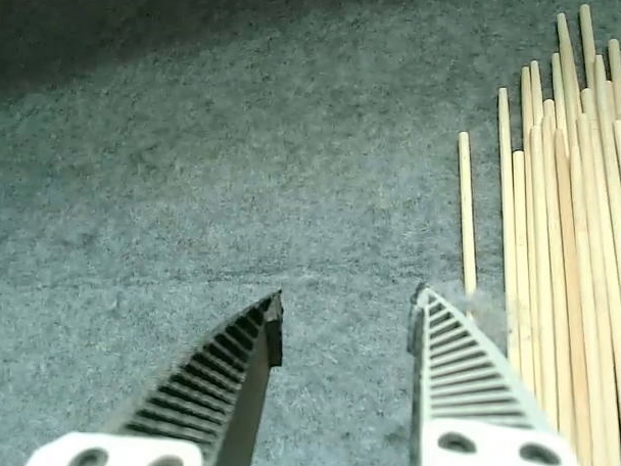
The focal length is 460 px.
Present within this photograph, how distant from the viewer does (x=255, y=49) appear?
32.8cm

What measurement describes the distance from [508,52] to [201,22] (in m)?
0.219

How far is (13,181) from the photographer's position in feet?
1.140

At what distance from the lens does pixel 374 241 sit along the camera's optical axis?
0.849ft

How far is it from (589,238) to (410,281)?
87 millimetres

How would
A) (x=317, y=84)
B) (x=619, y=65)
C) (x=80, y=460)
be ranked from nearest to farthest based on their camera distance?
(x=80, y=460), (x=619, y=65), (x=317, y=84)

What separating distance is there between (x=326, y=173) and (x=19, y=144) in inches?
9.84

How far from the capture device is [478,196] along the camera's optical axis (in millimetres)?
252

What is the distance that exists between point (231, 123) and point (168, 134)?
0.048m

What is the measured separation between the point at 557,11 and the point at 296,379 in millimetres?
263

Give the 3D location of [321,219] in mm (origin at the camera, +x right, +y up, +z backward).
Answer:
(6, 8, -271)

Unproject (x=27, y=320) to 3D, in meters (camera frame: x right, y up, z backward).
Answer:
(-0.187, -0.058, -0.303)

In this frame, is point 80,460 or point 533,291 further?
point 533,291

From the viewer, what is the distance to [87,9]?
391 millimetres

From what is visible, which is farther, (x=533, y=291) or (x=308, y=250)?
(x=308, y=250)

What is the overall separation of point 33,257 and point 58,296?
40 mm

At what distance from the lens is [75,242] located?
31.3 cm

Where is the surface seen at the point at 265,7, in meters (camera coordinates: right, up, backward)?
(-0.033, 0.164, -0.339)

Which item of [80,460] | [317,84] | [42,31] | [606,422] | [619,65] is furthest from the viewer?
[42,31]

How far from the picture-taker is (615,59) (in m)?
0.253

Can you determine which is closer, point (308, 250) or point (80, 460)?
point (80, 460)

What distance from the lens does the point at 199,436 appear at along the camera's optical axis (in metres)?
0.082

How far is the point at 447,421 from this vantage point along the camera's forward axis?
0.079 meters
